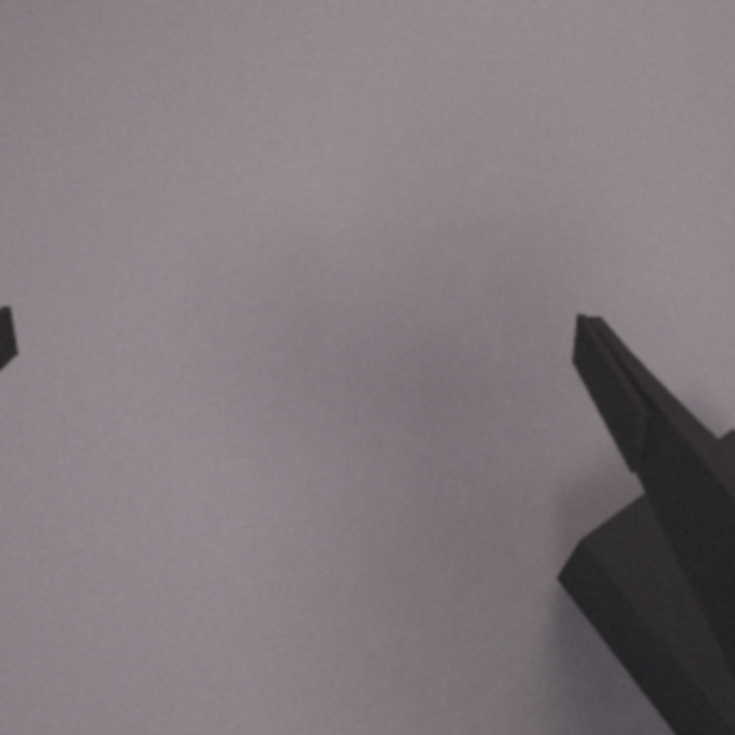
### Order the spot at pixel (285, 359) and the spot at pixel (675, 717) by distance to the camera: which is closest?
The spot at pixel (675, 717) sits closer.

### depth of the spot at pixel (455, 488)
Roughly 27.2 cm.

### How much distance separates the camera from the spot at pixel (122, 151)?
About 35.9 cm.

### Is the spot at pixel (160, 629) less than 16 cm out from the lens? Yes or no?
No

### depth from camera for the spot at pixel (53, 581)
Estimated at 26.2 cm.

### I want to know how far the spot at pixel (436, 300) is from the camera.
Maybe 31.1 cm.

